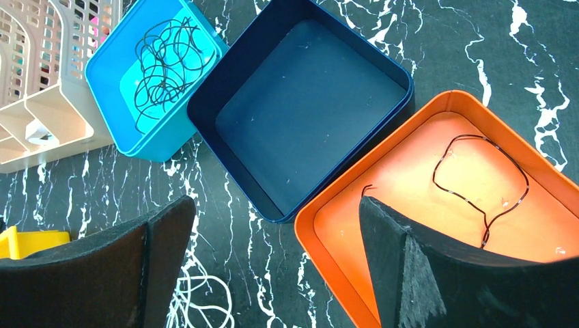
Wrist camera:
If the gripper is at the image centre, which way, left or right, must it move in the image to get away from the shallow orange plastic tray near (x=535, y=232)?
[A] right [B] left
[B] left

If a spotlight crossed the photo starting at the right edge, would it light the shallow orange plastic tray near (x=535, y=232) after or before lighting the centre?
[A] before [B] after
[A] before

